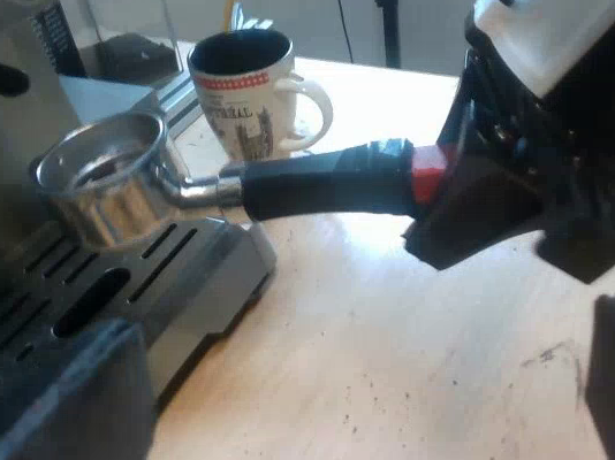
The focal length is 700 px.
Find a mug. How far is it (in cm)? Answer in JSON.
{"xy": [249, 98], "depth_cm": 50.6}
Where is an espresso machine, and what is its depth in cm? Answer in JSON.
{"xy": [82, 299], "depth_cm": 39.3}
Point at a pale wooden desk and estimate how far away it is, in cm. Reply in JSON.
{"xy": [404, 345], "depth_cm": 41.8}
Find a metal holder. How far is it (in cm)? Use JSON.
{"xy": [313, 184], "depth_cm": 29.0}
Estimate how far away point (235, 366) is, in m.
0.419
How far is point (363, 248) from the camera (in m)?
0.492
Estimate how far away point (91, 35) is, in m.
0.690
